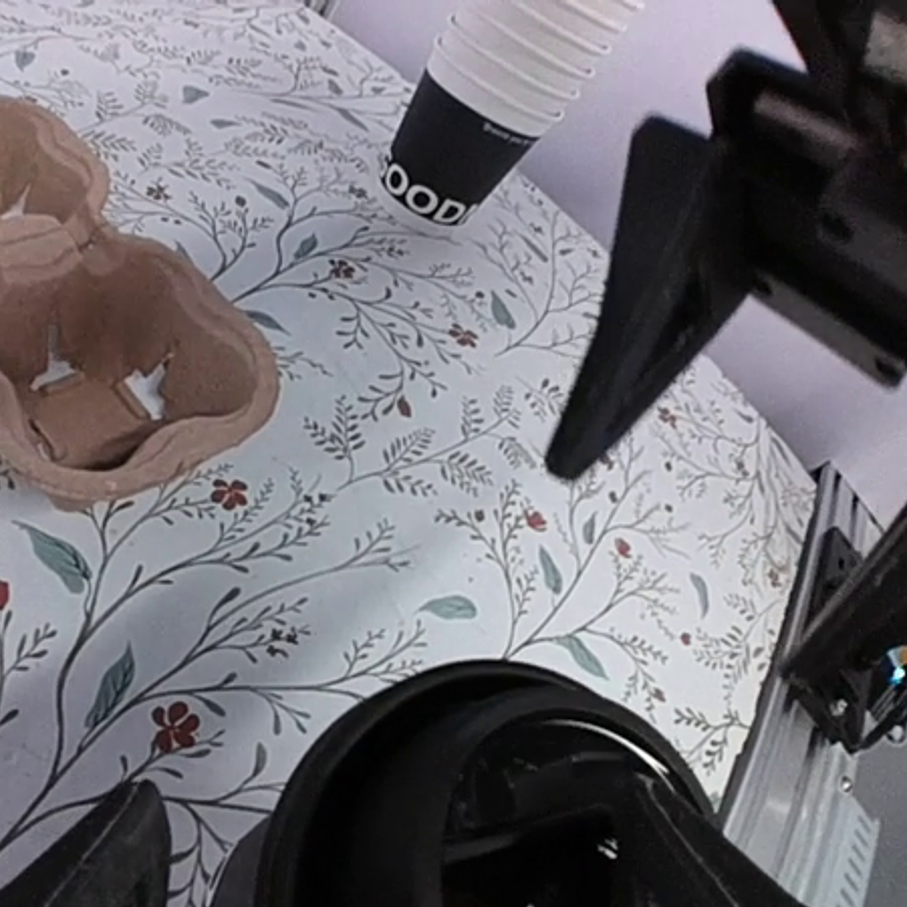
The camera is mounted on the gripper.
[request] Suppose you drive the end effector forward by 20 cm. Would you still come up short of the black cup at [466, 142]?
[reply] Yes
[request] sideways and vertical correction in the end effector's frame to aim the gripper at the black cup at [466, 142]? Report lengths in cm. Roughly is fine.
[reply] right 4 / up 10
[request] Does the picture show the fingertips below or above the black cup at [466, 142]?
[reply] Below
